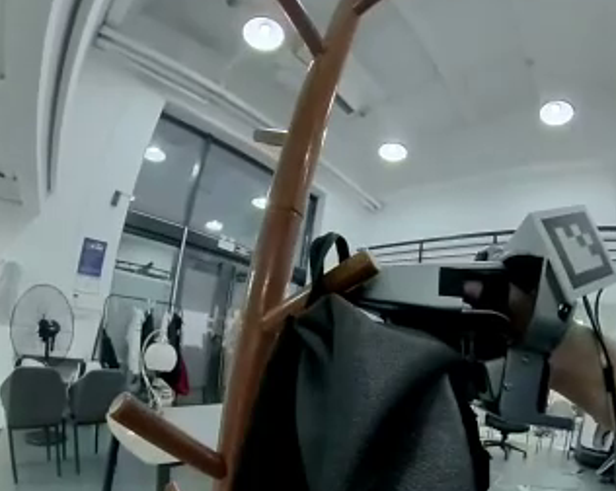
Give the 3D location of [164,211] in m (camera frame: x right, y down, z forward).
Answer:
(-2.180, -0.597, 4.560)

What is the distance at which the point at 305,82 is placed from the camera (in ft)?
0.971

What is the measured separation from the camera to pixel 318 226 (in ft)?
21.366

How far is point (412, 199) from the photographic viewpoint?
6765 millimetres

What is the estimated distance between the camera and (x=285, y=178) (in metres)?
0.249

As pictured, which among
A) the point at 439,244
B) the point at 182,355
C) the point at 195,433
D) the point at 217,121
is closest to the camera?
the point at 195,433

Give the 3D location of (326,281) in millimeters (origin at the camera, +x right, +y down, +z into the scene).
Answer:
(11, 22, 181)

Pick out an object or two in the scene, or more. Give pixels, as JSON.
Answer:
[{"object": "black cloth", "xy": [383, 472]}]

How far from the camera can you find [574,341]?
0.159 meters

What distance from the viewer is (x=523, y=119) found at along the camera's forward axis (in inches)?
181.88

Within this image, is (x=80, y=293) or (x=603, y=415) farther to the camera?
(x=80, y=293)

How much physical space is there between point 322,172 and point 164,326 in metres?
4.506

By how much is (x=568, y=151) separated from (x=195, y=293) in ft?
23.206

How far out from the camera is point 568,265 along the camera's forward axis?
0.150 metres

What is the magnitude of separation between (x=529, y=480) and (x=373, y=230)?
20.060ft

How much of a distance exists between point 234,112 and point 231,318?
3495 mm

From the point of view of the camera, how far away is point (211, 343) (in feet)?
15.146

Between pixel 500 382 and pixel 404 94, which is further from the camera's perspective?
pixel 404 94
